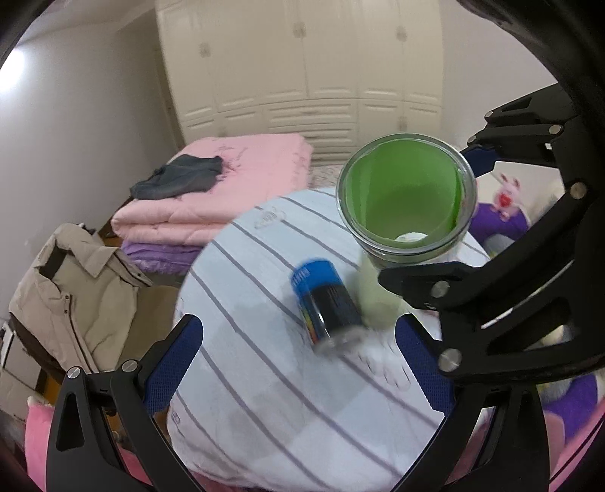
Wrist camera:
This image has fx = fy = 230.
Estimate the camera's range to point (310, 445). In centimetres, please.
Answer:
Looks like 17.9 cm.
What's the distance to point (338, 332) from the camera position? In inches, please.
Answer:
8.9 in, roughly.
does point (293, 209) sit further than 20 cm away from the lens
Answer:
Yes
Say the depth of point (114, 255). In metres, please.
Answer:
Depth: 0.635 m.
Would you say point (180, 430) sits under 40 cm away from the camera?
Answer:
Yes
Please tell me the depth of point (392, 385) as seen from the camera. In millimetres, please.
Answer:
Estimated at 220 mm.
